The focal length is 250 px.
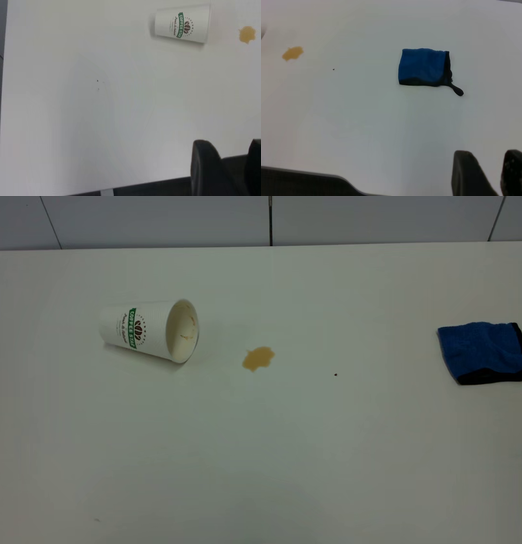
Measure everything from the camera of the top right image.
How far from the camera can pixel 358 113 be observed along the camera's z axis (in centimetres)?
53.6

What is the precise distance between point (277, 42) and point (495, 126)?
562mm

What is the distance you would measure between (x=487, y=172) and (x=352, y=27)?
48.4 cm

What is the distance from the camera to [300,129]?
51.3cm

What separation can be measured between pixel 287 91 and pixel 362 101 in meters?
0.17

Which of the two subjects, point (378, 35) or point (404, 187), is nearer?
point (404, 187)

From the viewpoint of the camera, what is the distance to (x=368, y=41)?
650mm

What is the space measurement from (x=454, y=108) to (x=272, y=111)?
0.39m

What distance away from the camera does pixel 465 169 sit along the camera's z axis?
103 millimetres

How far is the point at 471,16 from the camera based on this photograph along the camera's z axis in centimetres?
71.1

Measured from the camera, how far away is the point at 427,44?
64.9 cm

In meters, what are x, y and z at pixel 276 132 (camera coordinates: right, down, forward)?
(-0.229, 0.065, 0.509)

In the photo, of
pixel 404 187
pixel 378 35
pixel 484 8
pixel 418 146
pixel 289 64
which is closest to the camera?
pixel 404 187

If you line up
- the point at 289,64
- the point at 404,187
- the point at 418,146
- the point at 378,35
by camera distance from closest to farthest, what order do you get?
the point at 404,187 → the point at 418,146 → the point at 289,64 → the point at 378,35

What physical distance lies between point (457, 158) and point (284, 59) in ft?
1.93

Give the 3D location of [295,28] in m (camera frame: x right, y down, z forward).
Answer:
(-0.249, -0.192, 0.668)

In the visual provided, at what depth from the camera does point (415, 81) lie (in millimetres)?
571

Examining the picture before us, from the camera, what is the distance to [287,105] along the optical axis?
0.54m

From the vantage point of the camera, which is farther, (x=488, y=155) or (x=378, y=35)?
(x=378, y=35)

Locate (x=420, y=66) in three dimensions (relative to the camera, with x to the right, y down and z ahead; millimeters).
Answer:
(75, -78, 588)

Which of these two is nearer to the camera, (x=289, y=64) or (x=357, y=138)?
(x=357, y=138)

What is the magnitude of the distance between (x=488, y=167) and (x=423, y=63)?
26.9 cm

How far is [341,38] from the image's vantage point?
2.141ft
